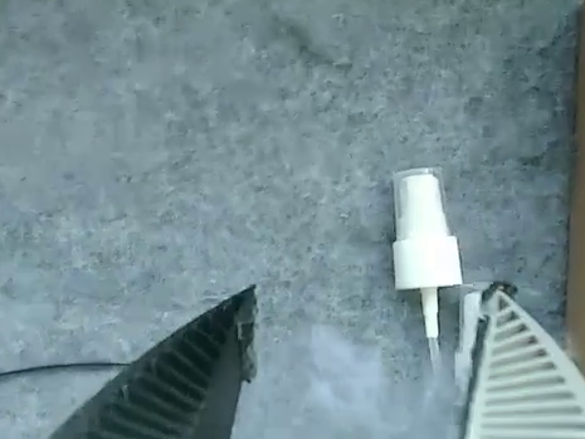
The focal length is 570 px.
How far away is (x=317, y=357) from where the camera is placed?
0.696ft

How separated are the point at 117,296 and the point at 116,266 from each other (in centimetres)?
1.2

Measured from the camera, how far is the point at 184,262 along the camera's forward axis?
220 millimetres

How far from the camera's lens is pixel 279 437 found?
8.31 inches

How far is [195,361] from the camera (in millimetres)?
108

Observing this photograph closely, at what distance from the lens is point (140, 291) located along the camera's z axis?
0.725ft

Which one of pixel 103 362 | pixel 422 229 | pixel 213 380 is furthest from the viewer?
pixel 103 362

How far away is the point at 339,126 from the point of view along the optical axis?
21.9cm

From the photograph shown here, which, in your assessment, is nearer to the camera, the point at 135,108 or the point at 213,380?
the point at 213,380

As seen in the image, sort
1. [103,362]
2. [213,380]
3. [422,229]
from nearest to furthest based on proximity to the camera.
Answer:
1. [213,380]
2. [422,229]
3. [103,362]

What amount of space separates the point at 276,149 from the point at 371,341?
0.266 ft

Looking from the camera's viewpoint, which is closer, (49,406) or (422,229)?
(422,229)

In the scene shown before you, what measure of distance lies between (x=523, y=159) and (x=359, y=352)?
93mm

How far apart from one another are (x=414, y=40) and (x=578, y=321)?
0.378ft

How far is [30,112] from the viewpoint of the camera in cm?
23.2

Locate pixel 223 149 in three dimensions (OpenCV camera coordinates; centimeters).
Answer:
(-2.7, -2.8, 22.2)

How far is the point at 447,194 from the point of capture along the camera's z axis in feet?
0.696

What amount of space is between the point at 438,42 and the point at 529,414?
0.162m

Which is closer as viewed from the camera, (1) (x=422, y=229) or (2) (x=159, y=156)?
(1) (x=422, y=229)

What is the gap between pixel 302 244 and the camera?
0.216 metres

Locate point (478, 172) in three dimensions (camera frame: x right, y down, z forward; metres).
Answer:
(0.068, -0.017, 0.212)

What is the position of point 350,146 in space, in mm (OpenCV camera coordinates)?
(22, -28, 217)

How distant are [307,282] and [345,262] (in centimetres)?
1.6
